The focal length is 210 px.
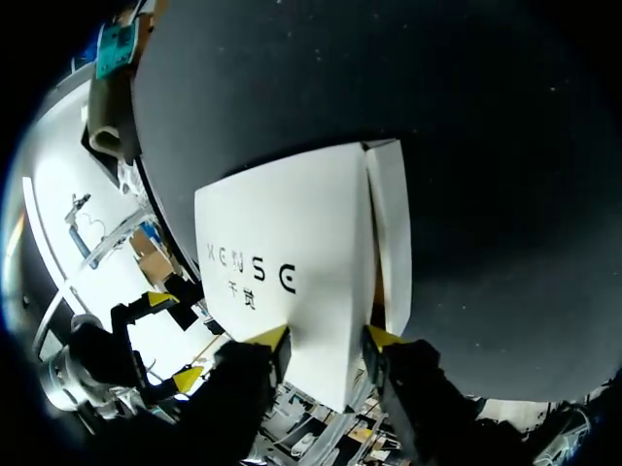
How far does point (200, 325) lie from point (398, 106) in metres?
3.569

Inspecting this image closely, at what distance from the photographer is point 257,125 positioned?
135 millimetres

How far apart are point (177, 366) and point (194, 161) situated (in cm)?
377.0

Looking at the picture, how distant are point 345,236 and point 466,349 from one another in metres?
0.167

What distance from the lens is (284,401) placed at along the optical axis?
310.4 cm

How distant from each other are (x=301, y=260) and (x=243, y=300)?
0.269 ft

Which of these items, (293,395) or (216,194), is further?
(293,395)

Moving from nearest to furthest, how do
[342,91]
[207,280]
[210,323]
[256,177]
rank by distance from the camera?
[342,91] → [256,177] → [207,280] → [210,323]

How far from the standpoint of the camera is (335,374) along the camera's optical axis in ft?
0.351

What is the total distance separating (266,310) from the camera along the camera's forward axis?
134mm

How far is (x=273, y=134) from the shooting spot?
0.132 meters

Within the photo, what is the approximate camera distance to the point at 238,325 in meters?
0.174

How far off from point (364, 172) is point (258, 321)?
5.14 inches

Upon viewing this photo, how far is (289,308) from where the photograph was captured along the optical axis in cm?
11.8

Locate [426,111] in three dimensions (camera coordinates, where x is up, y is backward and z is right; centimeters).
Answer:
(6.6, -7.3, 4.9)

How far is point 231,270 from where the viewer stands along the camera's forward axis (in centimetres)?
15.8

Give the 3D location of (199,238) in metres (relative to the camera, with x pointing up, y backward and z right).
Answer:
(0.011, -0.200, -0.141)

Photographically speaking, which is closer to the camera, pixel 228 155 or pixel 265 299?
pixel 265 299

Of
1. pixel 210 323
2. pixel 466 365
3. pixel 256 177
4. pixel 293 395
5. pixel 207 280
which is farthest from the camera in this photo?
pixel 293 395

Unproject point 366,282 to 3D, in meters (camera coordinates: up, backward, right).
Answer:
(-0.018, -0.100, 0.021)

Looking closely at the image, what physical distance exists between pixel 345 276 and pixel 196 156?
25.8 cm

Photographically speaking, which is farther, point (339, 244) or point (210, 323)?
point (210, 323)

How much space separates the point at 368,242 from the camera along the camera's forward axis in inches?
3.67
